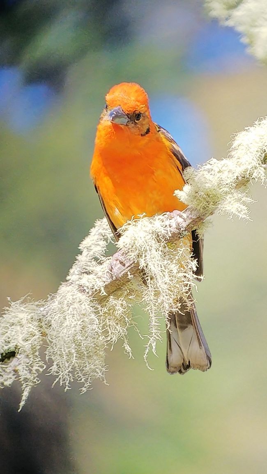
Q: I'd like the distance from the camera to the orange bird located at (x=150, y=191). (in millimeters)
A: 348 millimeters
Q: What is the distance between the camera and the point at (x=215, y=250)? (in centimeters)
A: 34.7 centimeters
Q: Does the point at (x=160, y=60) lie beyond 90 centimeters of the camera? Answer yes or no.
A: No
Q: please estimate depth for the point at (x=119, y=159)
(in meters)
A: 0.348 meters
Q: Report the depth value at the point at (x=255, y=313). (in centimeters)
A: 33.8 centimeters
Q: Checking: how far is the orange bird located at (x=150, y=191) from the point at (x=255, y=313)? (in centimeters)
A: 9.0 centimeters
